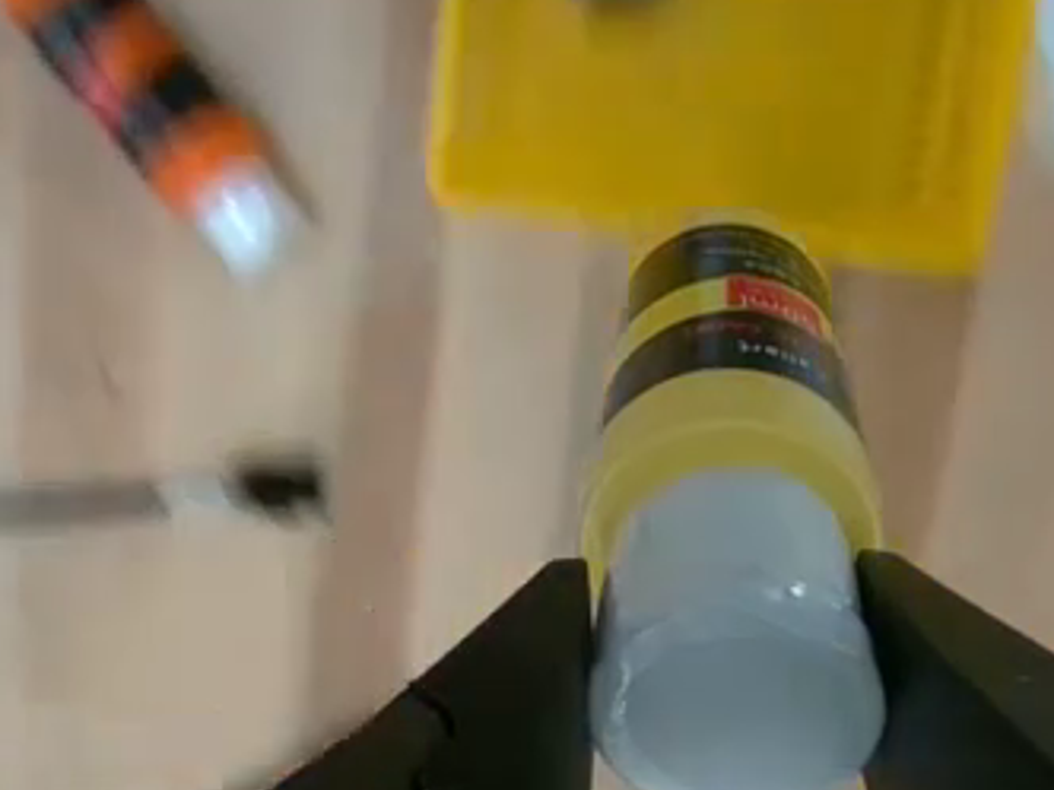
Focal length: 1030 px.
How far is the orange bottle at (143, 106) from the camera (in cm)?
28.3
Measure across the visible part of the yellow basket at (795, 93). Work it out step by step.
Actual span ≈ 15.5 cm
Edges: (443, 17), (1028, 66)
Span in the image = sqrt((1028 - 443)^2 + (66 - 17)^2) = 587 px
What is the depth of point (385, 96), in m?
0.318
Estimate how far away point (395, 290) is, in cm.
33.1
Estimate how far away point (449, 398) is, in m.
0.340
